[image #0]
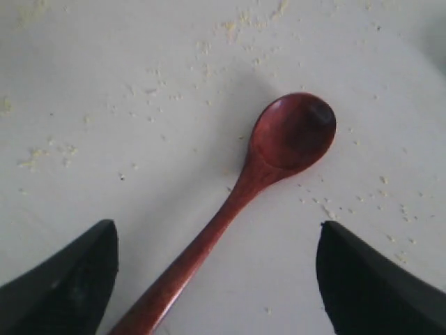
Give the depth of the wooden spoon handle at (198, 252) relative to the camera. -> About 16.5 cm.
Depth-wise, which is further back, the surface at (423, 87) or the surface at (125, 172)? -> The surface at (423, 87) is the more distant one.
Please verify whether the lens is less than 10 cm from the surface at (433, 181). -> nope
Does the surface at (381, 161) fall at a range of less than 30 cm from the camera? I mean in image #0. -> yep
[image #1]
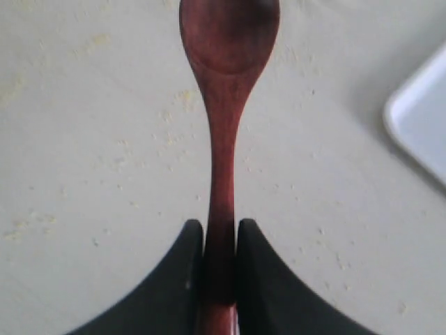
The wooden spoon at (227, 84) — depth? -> That's 11.2 cm.
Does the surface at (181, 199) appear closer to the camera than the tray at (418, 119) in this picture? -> yep
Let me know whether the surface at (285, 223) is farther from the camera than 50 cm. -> nope
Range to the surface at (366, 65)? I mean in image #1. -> Its depth is about 32.4 cm.
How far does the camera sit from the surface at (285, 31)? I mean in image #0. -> Roughly 24.0 cm from the viewpoint.
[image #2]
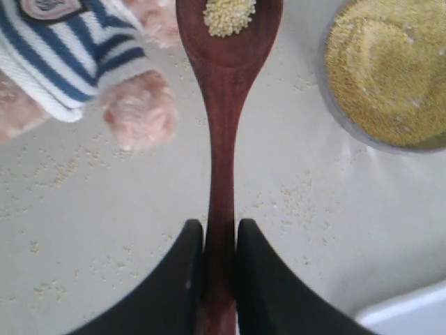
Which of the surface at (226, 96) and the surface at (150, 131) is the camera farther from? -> The surface at (150, 131) is the farther one.
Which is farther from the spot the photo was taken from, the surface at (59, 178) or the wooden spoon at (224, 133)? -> The surface at (59, 178).
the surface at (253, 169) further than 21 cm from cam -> yep
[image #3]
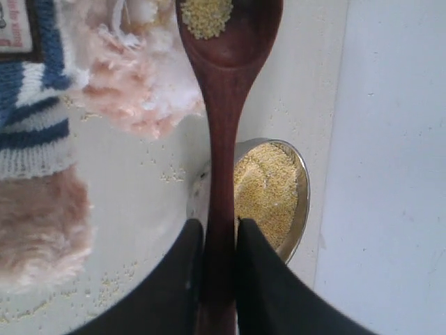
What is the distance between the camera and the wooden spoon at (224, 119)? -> 10.9 cm, roughly.
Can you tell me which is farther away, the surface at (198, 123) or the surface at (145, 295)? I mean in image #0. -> Farther: the surface at (198, 123)
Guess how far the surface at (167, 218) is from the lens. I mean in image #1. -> I'd say 22.7 cm.
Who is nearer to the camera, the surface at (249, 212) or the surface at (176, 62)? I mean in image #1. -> The surface at (249, 212) is closest.
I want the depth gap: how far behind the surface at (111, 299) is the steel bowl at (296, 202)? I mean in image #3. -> My estimate is 7.0 cm.
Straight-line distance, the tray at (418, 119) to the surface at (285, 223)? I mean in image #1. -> It comes to 16.0 cm.
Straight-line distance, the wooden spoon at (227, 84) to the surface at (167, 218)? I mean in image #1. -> Somewhere around 13.7 cm.
